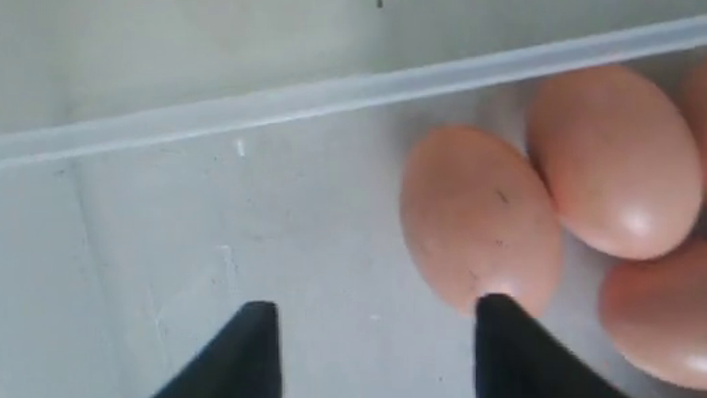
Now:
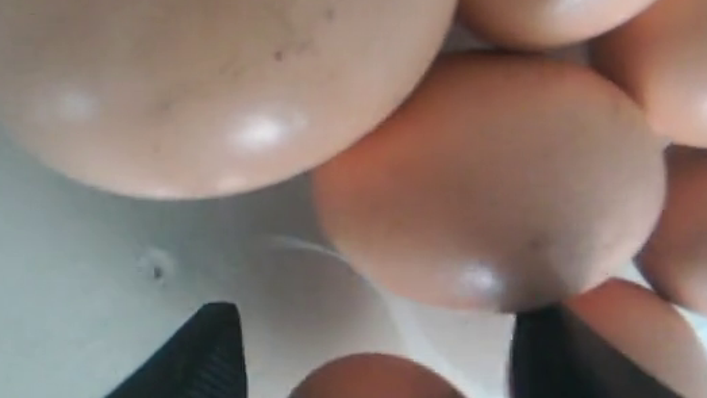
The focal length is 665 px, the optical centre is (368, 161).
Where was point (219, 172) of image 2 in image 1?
out of view
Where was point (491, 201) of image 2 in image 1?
out of view
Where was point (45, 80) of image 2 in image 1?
[656, 333]
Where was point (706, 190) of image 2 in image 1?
out of view
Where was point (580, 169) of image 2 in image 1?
out of view
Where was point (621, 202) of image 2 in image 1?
out of view
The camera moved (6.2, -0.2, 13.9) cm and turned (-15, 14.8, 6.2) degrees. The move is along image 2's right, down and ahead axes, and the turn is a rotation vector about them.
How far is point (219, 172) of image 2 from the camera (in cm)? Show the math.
Match in image 1: out of view, so can't triangulate
Depth by eye ≈ 7.2 cm
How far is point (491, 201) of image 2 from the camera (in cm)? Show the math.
Match in image 1: out of view, so can't triangulate
Depth by eye ≈ 9.2 cm
